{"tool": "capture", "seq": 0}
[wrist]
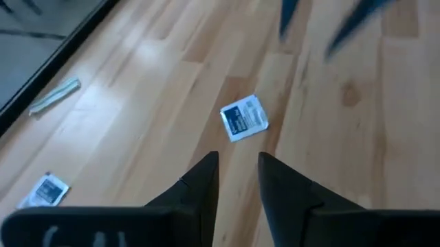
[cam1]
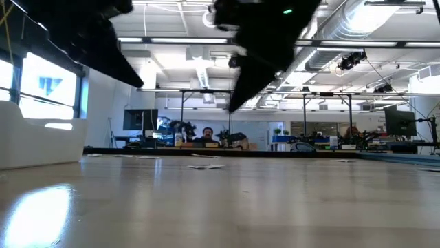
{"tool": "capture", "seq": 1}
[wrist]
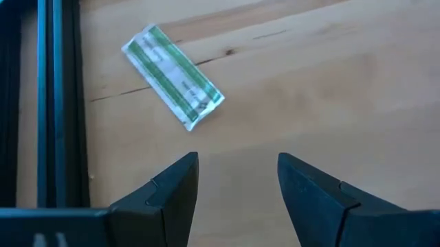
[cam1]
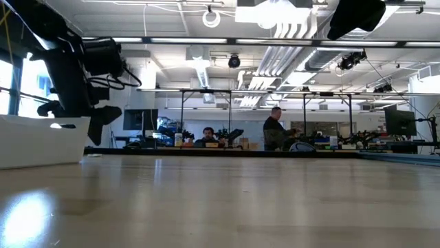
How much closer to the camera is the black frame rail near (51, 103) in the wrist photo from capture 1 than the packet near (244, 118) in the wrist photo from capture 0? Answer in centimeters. 10.9 cm.
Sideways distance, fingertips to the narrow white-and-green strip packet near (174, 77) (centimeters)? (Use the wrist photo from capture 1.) 4.6 cm to the left.
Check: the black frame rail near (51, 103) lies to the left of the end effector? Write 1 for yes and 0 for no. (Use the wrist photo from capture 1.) 1
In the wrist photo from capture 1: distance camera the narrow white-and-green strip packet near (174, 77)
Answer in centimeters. Around 16.5 cm.
